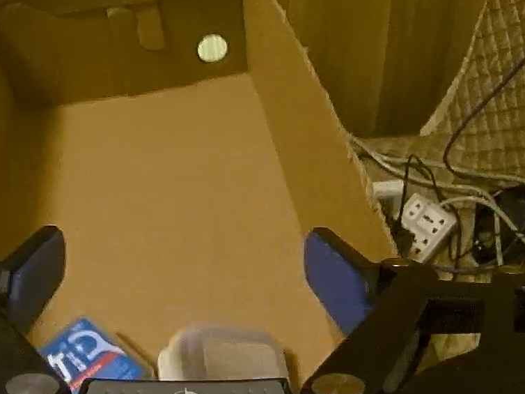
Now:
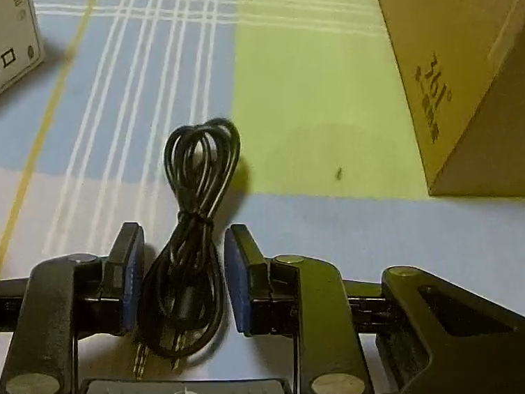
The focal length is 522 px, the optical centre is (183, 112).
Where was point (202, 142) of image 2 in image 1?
out of view
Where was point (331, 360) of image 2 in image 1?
on the gripper
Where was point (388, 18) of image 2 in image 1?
out of view
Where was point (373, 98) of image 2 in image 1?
out of view
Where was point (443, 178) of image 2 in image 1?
out of view
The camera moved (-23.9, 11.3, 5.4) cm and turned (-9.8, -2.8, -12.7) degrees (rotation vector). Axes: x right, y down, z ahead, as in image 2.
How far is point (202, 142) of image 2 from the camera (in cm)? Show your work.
Same point in image 1: out of view, so can't triangulate
Depth by eye ≈ 17.6 cm
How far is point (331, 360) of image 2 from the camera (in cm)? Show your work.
Same point in image 1: it moves with the camera, so can't triangulate
Depth by eye ≈ 6.3 cm
